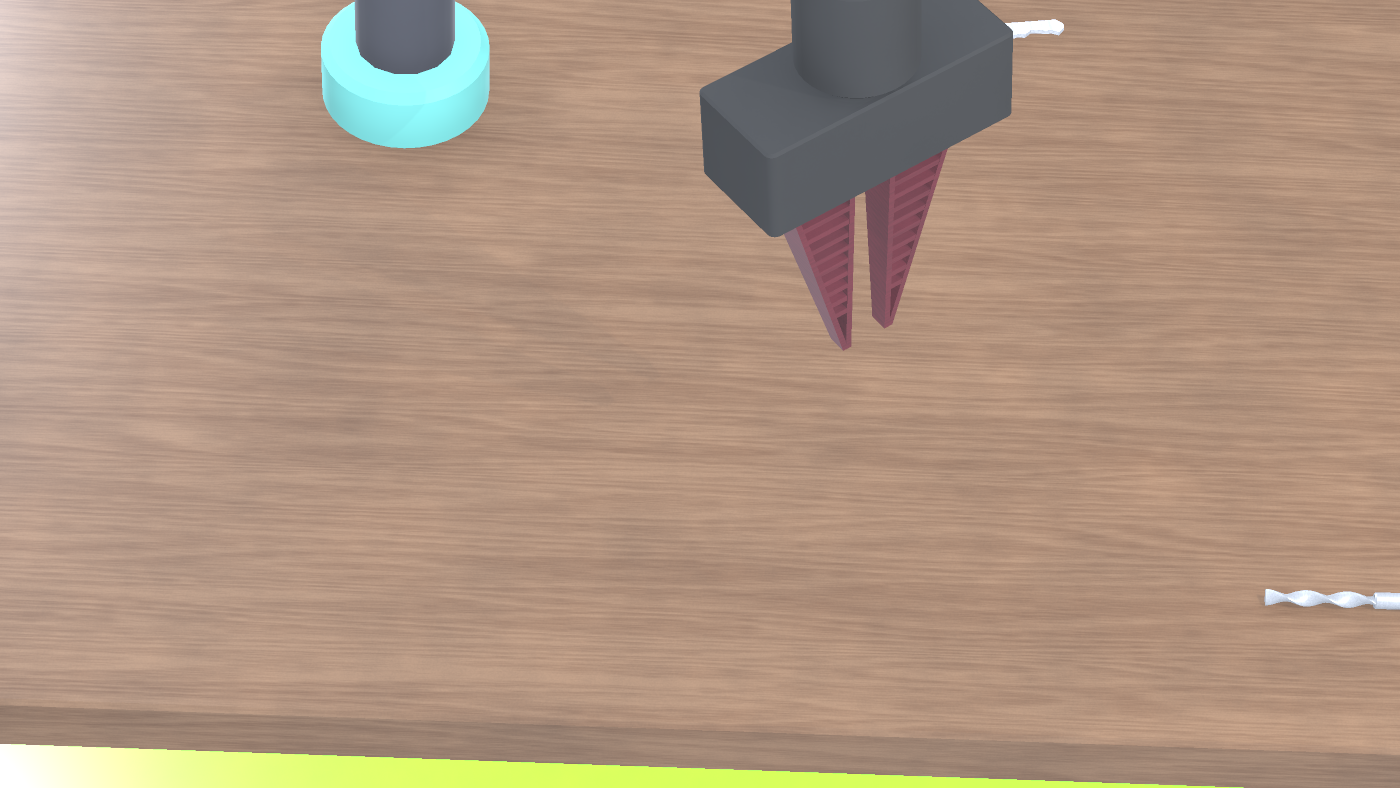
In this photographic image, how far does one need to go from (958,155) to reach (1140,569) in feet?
0.832

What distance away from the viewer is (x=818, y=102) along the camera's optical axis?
1.485 metres

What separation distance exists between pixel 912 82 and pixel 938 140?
38mm

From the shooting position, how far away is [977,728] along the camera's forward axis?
159.1 cm

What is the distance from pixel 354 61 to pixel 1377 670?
1.763 feet

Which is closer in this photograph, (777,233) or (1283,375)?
(777,233)

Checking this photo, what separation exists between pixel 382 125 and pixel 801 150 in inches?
14.19

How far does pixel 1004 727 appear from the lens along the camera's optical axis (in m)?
1.592

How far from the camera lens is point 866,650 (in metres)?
1.615

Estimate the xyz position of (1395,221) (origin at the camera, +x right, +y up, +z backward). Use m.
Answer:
(0.319, 0.079, -1.797)

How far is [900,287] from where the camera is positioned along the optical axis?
1.599 metres

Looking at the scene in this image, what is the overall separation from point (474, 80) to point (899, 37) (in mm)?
365

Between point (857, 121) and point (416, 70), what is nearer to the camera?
point (857, 121)

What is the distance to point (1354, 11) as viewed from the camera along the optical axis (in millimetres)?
1892

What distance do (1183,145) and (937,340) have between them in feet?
0.577

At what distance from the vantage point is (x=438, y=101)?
177.6cm

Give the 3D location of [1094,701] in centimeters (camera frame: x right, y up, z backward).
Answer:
(16.1, -12.6, -160.3)

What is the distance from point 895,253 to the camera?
1584mm

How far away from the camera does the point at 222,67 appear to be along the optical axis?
5.998 feet

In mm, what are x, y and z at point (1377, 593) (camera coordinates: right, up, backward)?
(283, -83, -1640)
